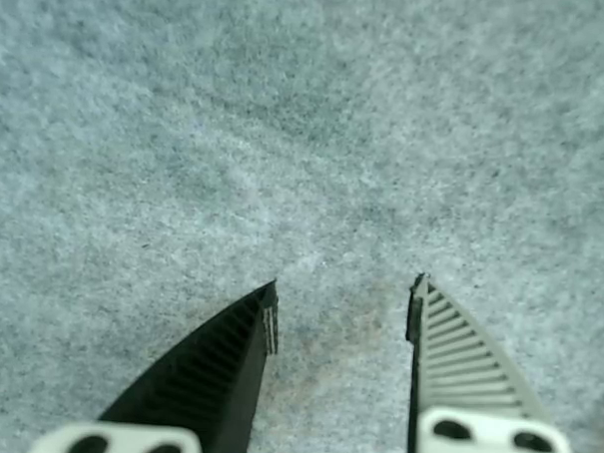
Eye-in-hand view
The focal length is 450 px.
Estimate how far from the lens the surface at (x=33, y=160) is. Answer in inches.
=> ~5 inches
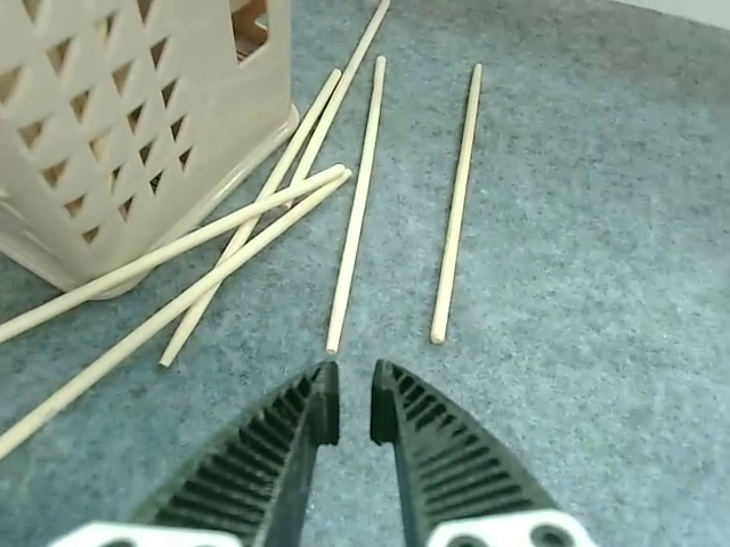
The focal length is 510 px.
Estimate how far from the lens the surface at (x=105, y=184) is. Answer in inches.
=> ~7 inches
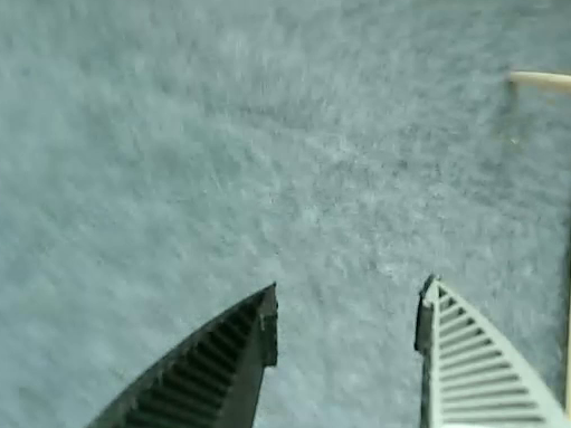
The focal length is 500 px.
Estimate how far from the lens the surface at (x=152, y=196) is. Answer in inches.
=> ~9 inches
